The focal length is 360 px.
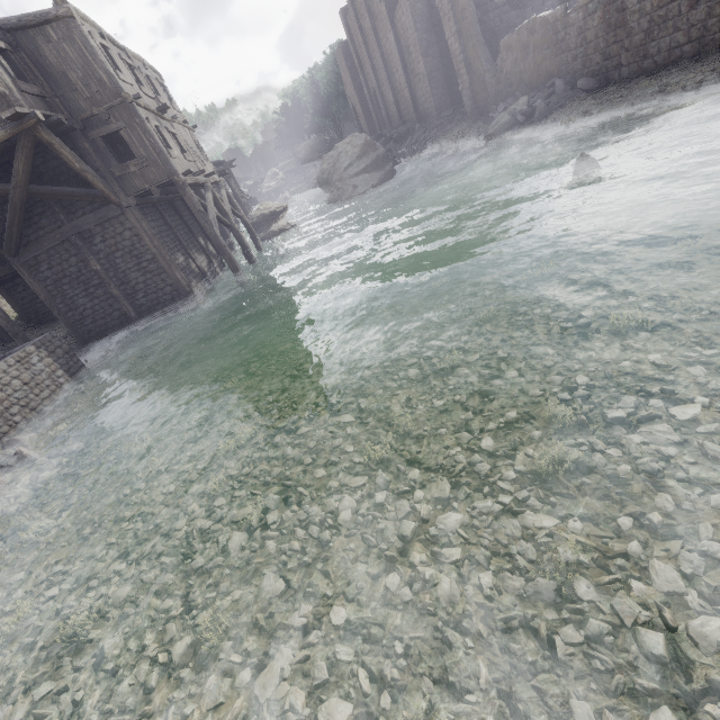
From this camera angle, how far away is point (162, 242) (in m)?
15.2

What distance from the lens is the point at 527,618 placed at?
2615 mm

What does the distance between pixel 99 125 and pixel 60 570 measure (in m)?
14.9

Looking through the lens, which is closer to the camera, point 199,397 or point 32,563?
point 32,563

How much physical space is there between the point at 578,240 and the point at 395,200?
43.7 ft

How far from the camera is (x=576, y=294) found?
5820 mm

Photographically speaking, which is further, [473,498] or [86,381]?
[86,381]

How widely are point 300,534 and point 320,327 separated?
5.56 m

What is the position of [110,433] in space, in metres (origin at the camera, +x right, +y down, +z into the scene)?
(-5.46, 1.62, 7.89)

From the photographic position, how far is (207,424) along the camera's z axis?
6.69 m

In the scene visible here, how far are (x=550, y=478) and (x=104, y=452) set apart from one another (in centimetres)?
795

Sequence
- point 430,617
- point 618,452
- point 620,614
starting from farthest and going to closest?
point 618,452 > point 430,617 > point 620,614

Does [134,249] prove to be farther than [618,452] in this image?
Yes

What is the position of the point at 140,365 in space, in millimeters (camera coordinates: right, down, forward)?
(-6902, 159, 11297)

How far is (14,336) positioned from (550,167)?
2208cm

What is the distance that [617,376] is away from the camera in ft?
13.6

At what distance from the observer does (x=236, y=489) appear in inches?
194

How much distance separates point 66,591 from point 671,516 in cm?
654

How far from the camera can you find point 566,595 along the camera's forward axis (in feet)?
8.75

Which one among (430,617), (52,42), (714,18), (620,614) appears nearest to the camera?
(620,614)

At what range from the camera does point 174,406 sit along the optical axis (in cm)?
796

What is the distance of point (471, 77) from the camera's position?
74.3ft

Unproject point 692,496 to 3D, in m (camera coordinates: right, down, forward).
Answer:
(2.66, 1.09, 2.88)
